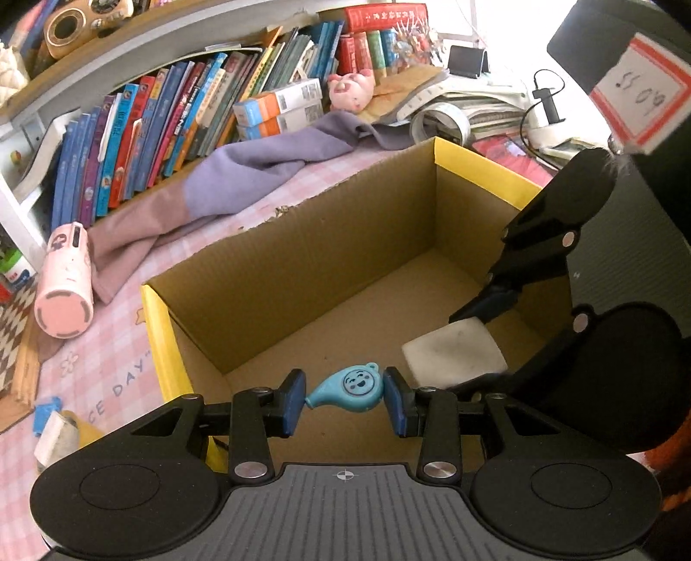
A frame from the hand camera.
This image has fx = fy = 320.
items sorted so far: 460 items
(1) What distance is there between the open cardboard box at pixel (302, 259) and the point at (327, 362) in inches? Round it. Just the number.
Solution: 3
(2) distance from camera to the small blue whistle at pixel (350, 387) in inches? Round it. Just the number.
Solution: 6
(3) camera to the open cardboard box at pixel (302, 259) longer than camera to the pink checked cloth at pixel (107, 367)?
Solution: no
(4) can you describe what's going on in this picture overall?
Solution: a robot gripper is working at a cluttered desk covered with a pink checked cloth, over a cardboard box with yellow edges. another gripper reaches in from the right with a whitish block by its fingers. behind them there are rows of books, some draped cloth and a small pink pig figure.
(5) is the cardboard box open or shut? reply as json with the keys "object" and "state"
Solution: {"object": "cardboard box", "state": "open"}
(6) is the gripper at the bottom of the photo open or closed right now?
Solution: closed on a small object
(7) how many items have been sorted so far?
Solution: 460 items have been sorted so far.
